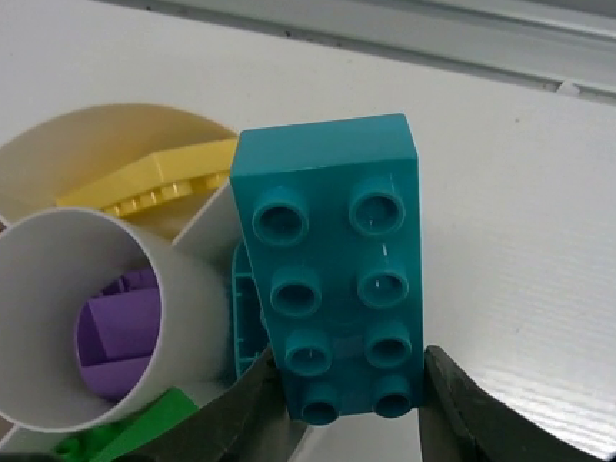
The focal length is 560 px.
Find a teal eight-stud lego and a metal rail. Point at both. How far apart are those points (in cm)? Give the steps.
Teal eight-stud lego: pixel (332, 261), depth: about 10.4 cm
Metal rail: pixel (470, 32), depth: about 29.4 cm
Difference in the image plane: about 13.8 cm
Depth difference = 29.4 - 10.4 = 19.0 cm
Distance = sqrt(difference in the image plane^2 + depth difference^2) = sqrt(13.8^2 + 19.0^2) = 23.5 cm
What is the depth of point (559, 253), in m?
0.260
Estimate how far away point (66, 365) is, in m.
0.184
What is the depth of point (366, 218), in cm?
9.8
